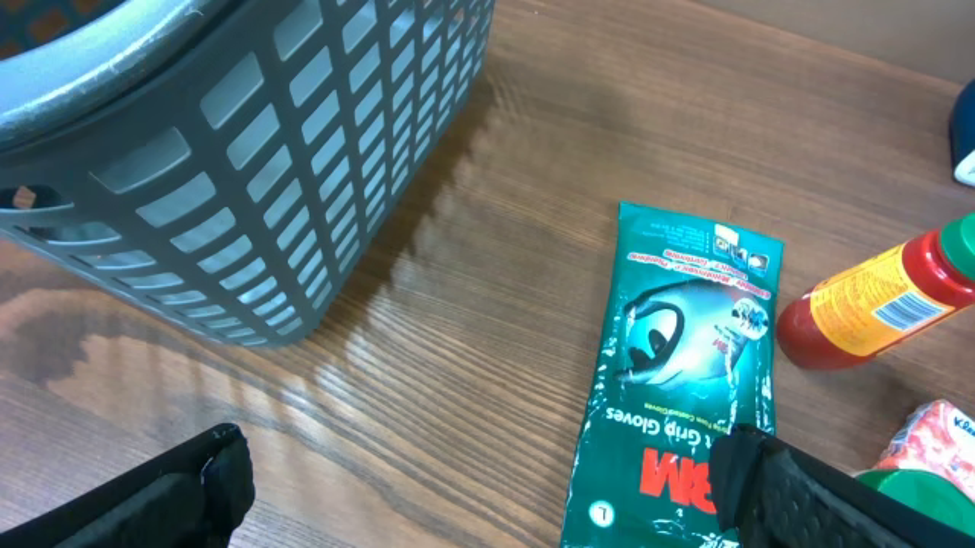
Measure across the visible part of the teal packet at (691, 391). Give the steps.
True size ≈ 12.9 cm
Edge pixels: (594, 374), (772, 407)
Size in pixels = √((772 - 594)² + (407 - 374)²) = 181 px
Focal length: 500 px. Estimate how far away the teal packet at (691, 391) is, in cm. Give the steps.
Depth = focal length · true size / size in pixels = 500 · 12.9 / 181 = 35.6 cm
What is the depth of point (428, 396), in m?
0.36
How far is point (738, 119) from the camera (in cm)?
50.1
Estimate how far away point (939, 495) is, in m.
0.27
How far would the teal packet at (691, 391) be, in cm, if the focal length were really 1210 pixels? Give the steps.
Depth = focal length · true size / size in pixels = 1210 · 12.9 / 181 = 86.2 cm
